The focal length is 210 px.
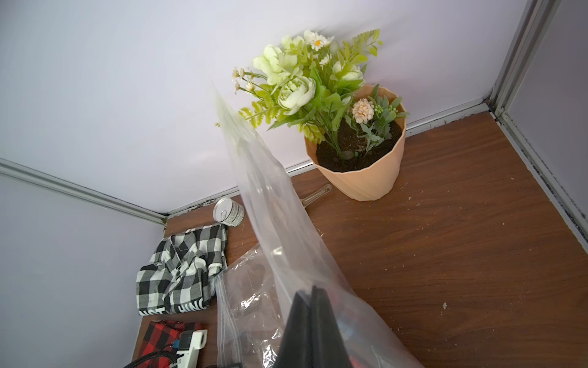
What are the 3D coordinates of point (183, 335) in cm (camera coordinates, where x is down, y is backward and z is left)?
(36.2, -52.9, 29.7)

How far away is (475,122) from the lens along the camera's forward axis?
527 millimetres

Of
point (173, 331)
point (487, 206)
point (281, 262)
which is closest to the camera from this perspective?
point (281, 262)

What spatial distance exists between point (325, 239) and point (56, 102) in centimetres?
66.5

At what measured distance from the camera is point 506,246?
1.266 feet

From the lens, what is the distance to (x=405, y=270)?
43.0 cm

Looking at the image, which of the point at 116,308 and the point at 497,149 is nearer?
the point at 497,149

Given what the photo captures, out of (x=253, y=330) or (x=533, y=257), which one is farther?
(x=253, y=330)

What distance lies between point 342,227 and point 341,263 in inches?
3.30

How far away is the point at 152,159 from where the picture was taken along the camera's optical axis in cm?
60.3

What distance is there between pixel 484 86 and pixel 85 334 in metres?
1.222

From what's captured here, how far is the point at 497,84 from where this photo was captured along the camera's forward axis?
0.486 m

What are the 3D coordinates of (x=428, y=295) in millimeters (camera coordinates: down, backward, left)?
(199, -395, -249)

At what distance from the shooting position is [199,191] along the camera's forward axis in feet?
2.474

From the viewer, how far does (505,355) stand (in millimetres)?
322

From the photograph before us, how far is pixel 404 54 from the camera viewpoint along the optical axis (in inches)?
16.37

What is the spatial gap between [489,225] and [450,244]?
82mm
